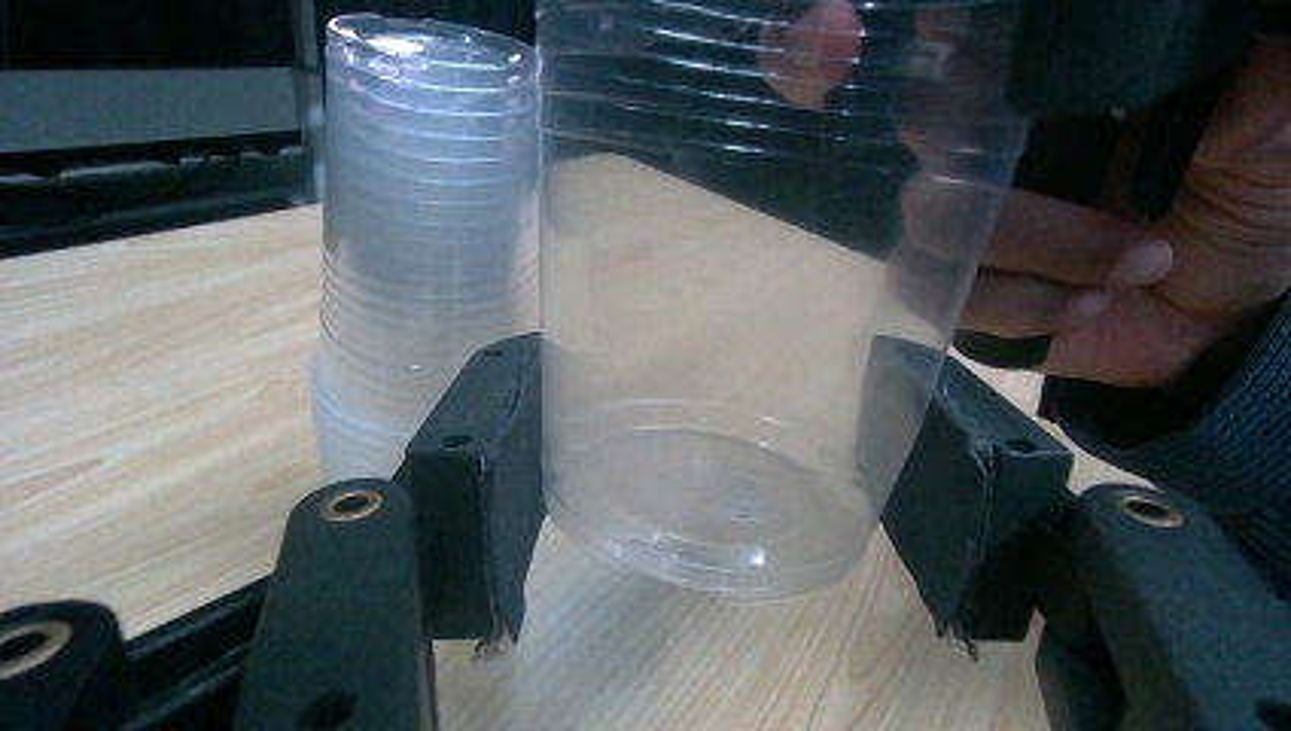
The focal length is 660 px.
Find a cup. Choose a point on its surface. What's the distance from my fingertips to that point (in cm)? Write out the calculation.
Where the fingertips would meet: at (701, 410), depth ≈ 11.4 cm
Cup: at (777, 181), depth ≈ 6.6 cm
Ahead = object depth − fingertip depth = 6.6 − 11.4 = -4.8 cm
Right of the fingertips ≈ 0.4 cm
Down from the fingertips ≈ -2.6 cm
Straight-line distance = √(ahead² + right² + down²) = √((-4.8)² + 0.4² + (-2.6)²) = 5.5 cm
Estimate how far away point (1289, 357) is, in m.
0.163
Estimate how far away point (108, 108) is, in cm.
134.2
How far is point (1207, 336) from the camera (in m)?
0.173
